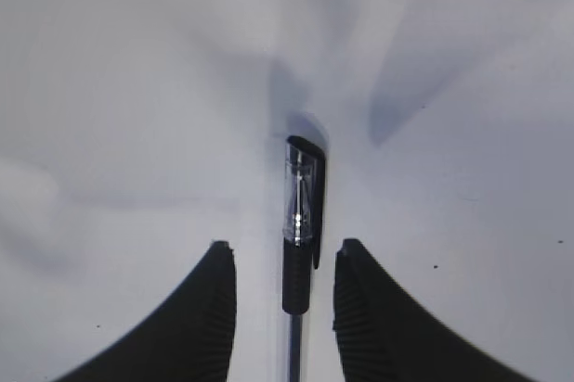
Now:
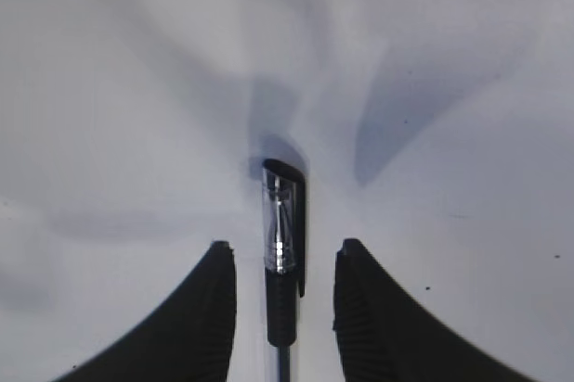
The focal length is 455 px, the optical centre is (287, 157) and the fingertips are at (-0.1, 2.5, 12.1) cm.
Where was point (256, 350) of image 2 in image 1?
[271, 317]
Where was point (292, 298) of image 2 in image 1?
[307, 268]
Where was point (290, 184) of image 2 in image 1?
[311, 161]
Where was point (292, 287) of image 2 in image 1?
[307, 258]
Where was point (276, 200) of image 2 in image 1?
[298, 174]
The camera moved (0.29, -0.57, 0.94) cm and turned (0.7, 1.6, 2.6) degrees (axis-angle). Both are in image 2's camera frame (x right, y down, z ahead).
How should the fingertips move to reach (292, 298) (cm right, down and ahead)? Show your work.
Match in image 1: (307, 268)
Lens distortion: small
Without the rotation = (307, 268) rotated by (-0.7, -1.6, -2.6) degrees = (299, 273)
Parallax in y = 273 - 298 = -25 px
Pixels from centre = 273 - 157 = 116 px
Depth = (focal length * move down - pixels from centre * move ahead) / parallax = (455 * (-0.57) - 116 * 0.94) / (-25) = (-259.35 - 109.04) / (-25) = -368.39 / (-25) = 14.7 cm
Right of the camera = (x - centre x) * depth / focal length = (292 - 287) * 14.7 / 455 = 0.2 cm
Down from the camera = (y - centre y) * depth / focal length = (298 - 157) * 14.7 / 455 = 4.6 cm
Offset = (right, down, depth) - fingertips = (0.2, 4.6, 14.7) - (-0.1, 2.5, 12.1) = (0.3, 2.1, 2.6) cm
Between the fingers? no
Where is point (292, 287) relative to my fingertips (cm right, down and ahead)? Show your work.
Match in image 1: (307, 258)
Lens distortion: small
Without the rotation = (307, 258) rotated by (-0.7, -1.6, -2.6) degrees = (299, 263)
Parallax in y = 263 - 287 = -24 px
Pixels from centre = 263 - 157 = 106 px
Depth = (focal length * move down - pixels from centre * move ahead) / parallax = (455 * (-0.57) - 106 * 0.94) / (-24) = (-259.35 - 99.64) / (-24) = -358.99 / (-24) = 15.0 cm
Right of the camera = (x - centre x) * depth / focal length = (292 - 287) * 15.0 / 455 = 0.2 cm
Down from the camera = (y - centre y) * depth / focal length = (287 - 157) * 15.0 / 455 = 4.3 cm
Offset = (right, down, depth) - fingertips = (0.2, 4.3, 15.0) - (-0.1, 2.5, 12.1) = (0.3, 1.8, 2.9) cm
Between the fingers? no
